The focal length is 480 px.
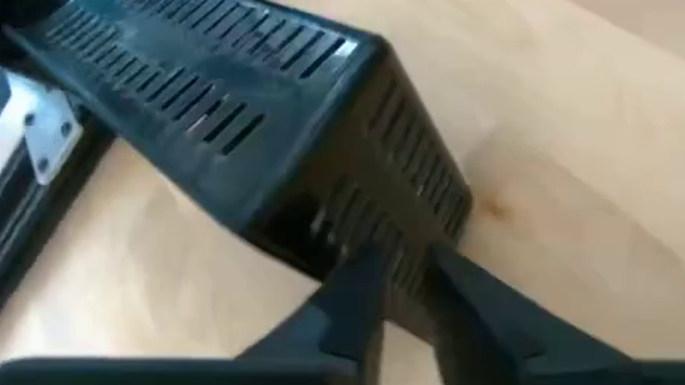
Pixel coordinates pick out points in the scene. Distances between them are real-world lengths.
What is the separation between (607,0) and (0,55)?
304 millimetres

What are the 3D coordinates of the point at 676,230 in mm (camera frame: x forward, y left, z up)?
(130, -94, -11)

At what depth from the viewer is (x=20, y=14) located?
0.893 feet

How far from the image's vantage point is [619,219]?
13.9cm

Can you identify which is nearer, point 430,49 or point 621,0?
point 621,0

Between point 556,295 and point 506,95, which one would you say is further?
point 506,95

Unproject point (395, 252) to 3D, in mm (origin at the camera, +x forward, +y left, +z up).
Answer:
(116, -13, -15)

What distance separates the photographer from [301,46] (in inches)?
3.90

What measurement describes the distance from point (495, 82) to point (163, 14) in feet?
0.37

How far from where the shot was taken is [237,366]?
1.42 inches

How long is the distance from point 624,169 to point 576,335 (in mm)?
98

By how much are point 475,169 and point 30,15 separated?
266mm

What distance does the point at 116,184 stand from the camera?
30.2cm

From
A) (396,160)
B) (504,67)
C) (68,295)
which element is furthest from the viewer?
(68,295)

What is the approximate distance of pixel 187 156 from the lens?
0.10 meters

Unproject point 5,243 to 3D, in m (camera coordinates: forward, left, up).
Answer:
(0.341, 0.235, -0.036)

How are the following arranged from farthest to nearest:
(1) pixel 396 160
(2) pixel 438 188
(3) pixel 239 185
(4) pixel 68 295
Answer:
(4) pixel 68 295
(2) pixel 438 188
(1) pixel 396 160
(3) pixel 239 185

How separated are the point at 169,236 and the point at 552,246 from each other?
0.637 feet

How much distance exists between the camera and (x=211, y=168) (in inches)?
3.61

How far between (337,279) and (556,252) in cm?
9.3

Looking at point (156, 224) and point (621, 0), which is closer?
point (621, 0)

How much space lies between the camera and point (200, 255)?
0.24 meters

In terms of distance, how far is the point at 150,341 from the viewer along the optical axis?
25.2 centimetres
